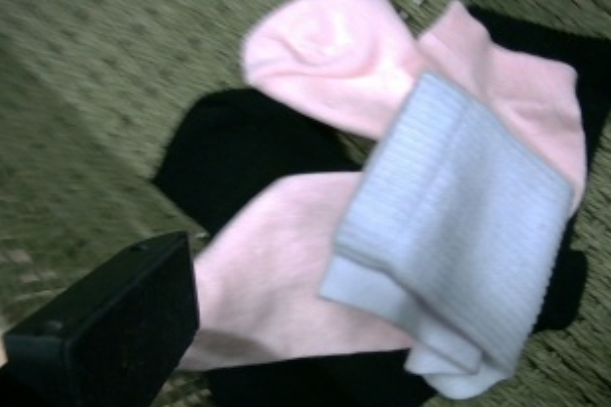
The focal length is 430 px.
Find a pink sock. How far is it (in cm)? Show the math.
Pixel: (269, 323)
Edges: (277, 183), (296, 356)
Size in pixels = sqrt((296 - 277)^2 + (356 - 183)^2) = 174 px
Actual size: about 7.4 cm
Depth = focal length * actual size / size in pixels = 430 * 7.4 / 174 = 18.3 cm
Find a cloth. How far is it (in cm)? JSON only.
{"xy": [453, 224], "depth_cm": 14.2}
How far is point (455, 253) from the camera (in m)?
0.143
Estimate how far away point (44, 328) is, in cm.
5.6
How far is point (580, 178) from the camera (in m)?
0.178
